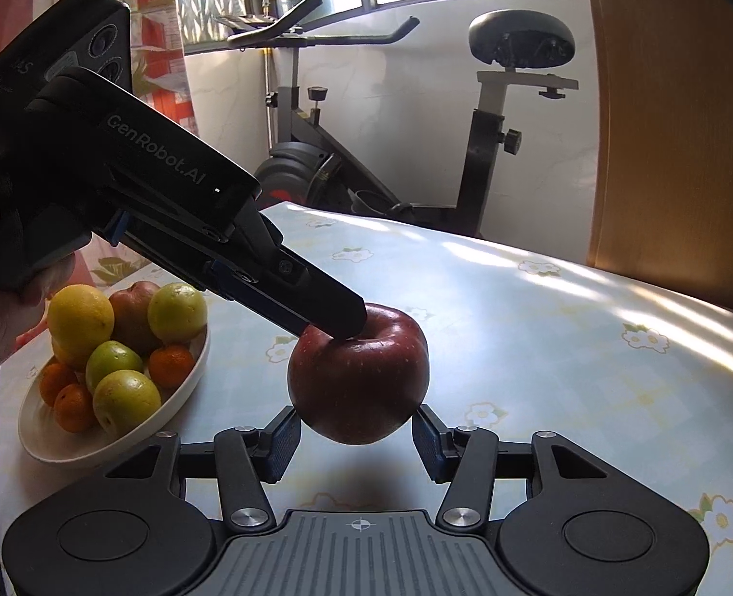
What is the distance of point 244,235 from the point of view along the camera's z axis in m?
0.085

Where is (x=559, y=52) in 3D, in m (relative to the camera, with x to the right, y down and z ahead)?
(0.353, -0.460, 0.477)

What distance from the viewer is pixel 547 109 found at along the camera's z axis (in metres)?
0.774

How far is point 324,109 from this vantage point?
1.179 meters

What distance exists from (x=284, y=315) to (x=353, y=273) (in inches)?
9.59

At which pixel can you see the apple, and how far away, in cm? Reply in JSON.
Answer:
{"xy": [359, 376], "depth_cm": 11.3}

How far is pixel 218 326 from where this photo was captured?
12.06 inches

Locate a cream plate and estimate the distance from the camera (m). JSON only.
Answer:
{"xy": [180, 390], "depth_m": 0.203}

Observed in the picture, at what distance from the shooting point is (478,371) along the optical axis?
22.2 cm

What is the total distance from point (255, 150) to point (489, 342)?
1289 mm

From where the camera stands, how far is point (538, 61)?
51.7cm

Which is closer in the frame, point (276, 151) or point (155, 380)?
point (155, 380)

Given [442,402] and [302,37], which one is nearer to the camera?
[442,402]

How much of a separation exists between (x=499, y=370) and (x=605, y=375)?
77 millimetres

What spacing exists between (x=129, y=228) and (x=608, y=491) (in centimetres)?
15.8

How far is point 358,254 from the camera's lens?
1.303ft

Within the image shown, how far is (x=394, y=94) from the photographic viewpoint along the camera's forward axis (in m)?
1.012

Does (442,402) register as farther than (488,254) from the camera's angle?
No

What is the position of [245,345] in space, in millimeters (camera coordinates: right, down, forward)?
(-97, 37, 276)
